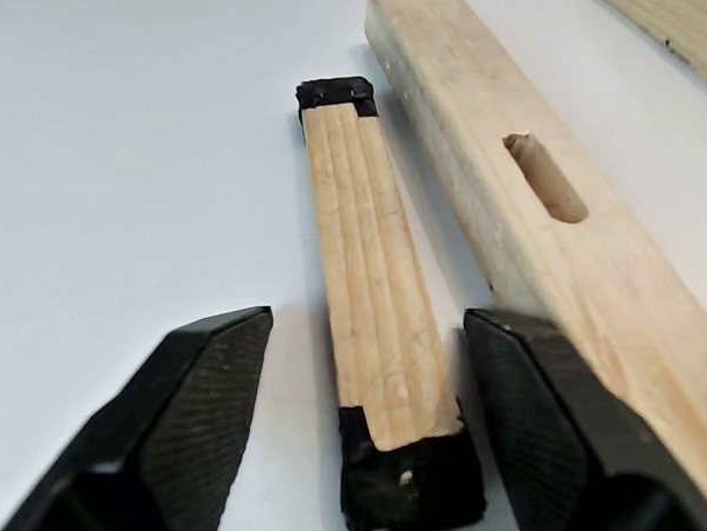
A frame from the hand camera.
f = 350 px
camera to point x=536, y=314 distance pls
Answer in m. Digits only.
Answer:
0.083
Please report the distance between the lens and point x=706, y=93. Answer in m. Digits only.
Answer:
0.167
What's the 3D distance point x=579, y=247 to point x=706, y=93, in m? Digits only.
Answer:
0.159
